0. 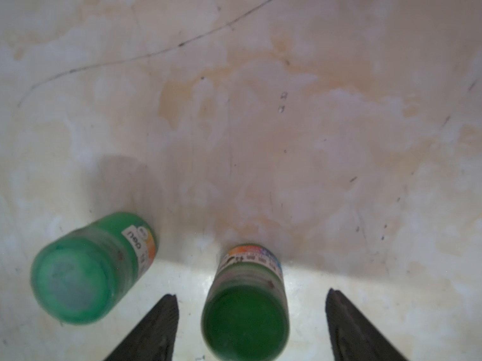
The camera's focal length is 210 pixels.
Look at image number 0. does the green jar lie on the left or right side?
left
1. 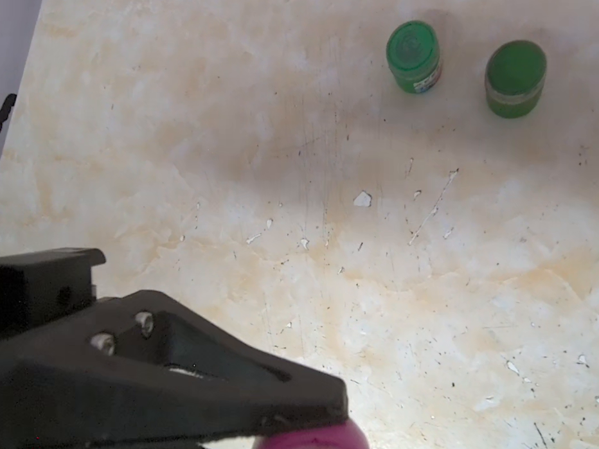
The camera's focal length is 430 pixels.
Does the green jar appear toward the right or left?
right
